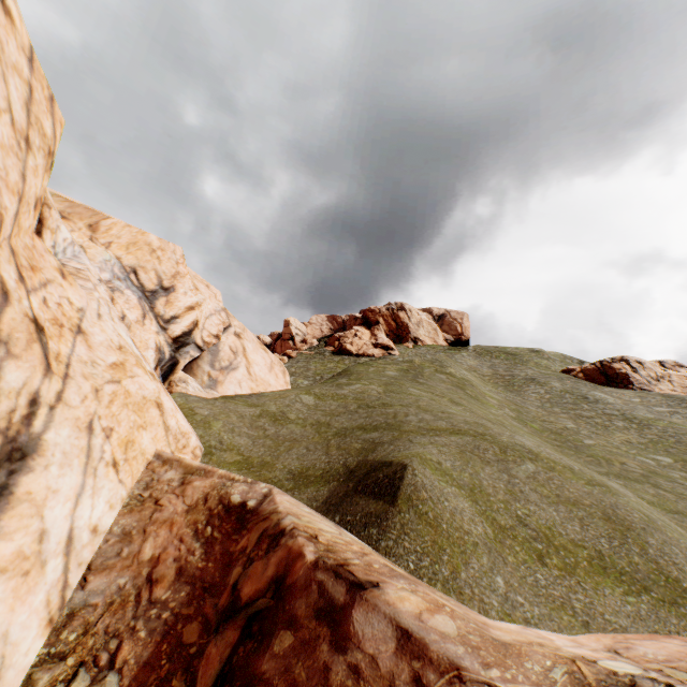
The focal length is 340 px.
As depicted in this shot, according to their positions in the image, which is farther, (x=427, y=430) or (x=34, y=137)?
(x=427, y=430)

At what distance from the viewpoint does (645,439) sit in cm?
2341

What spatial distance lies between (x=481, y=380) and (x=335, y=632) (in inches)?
1617

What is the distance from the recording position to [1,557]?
421 cm

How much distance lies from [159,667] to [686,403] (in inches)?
1939

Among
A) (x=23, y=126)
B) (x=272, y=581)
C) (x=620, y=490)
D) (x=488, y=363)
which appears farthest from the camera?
(x=488, y=363)

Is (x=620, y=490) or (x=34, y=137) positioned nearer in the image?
(x=34, y=137)

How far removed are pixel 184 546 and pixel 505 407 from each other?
83.1ft

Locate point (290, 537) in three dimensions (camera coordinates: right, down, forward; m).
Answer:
(-0.70, 2.56, 4.54)

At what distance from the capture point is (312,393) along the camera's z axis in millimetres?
17578

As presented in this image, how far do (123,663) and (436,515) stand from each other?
197 inches

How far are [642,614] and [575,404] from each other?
32.0 metres

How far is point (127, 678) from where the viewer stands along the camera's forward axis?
407 cm

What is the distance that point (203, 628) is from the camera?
177 inches

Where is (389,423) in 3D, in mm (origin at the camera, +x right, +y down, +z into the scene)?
(1681, 2947, 12656)

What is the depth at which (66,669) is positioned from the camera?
14.0 ft

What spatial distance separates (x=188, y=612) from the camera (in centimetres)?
471

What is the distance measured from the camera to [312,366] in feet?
187

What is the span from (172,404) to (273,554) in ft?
22.6

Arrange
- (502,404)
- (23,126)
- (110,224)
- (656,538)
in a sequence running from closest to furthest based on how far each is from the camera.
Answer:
(23,126) < (656,538) < (110,224) < (502,404)

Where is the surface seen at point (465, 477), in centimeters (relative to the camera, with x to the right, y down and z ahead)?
(290, 318, 818)

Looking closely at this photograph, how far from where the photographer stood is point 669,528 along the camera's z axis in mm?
7824

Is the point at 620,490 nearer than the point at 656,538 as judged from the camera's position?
No
